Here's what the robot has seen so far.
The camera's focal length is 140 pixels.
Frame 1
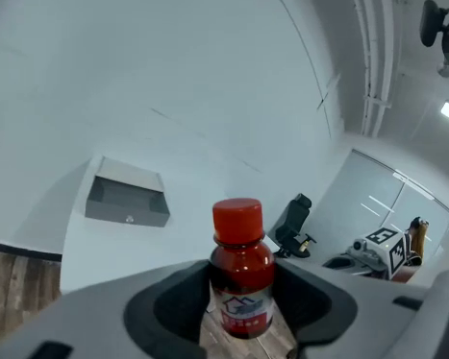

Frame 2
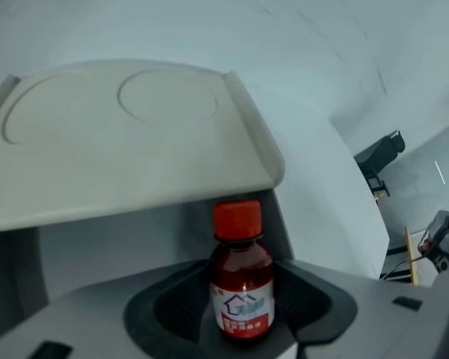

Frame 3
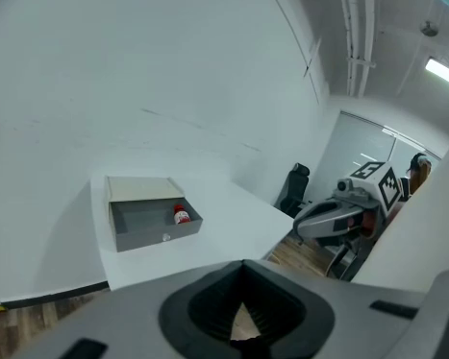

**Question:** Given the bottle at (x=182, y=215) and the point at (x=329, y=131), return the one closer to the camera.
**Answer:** the bottle at (x=182, y=215)

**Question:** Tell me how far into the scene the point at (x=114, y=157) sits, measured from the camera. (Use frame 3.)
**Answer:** It's roughly 51 cm from the lens.

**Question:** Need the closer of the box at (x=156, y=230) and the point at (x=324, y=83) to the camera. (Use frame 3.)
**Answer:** The nearer one is the box at (x=156, y=230).

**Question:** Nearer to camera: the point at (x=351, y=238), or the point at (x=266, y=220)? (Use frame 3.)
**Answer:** Looks like the point at (x=351, y=238).

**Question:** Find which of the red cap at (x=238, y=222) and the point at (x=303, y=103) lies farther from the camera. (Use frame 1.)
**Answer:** That would be the point at (x=303, y=103).

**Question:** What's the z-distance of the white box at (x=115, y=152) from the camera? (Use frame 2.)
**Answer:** Around 7 cm.

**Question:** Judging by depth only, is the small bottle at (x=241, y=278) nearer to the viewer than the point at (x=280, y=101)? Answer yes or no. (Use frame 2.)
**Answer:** Yes

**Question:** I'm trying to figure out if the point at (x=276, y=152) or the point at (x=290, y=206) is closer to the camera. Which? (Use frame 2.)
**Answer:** The closer one is the point at (x=276, y=152).

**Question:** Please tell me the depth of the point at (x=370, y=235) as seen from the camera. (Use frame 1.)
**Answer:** Its depth is about 19 cm.

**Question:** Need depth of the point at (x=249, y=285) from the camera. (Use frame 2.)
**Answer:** Maybe 8 cm.

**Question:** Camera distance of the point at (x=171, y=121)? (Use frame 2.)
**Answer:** Depth: 10 cm.

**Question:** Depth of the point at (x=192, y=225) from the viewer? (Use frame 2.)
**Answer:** I'd say 13 cm.

